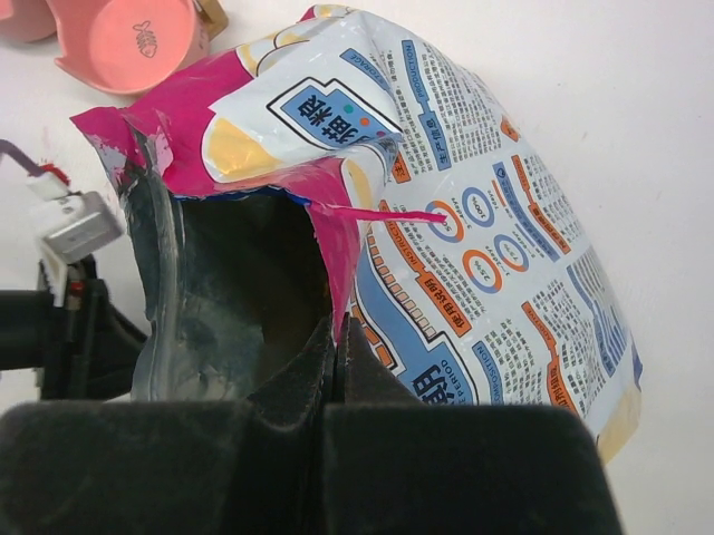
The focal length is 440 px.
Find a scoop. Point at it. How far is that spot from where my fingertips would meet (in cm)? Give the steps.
Where the fingertips would meet: at (342, 327), depth ≈ 14.9 cm
Scoop: at (123, 47), depth ≈ 41.7 cm
Ahead = object depth − fingertip depth = 41.7 − 14.9 = 26.8 cm
Right of the fingertips ≈ -22.2 cm
Down from the fingertips ≈ -23.5 cm
Total distance = √(ahead² + right² + down²) = √(26.8² + (-22.2)² + (-23.5)²) = 42.0 cm
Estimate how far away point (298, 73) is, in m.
0.169
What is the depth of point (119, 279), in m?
0.440
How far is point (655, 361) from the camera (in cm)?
41.4
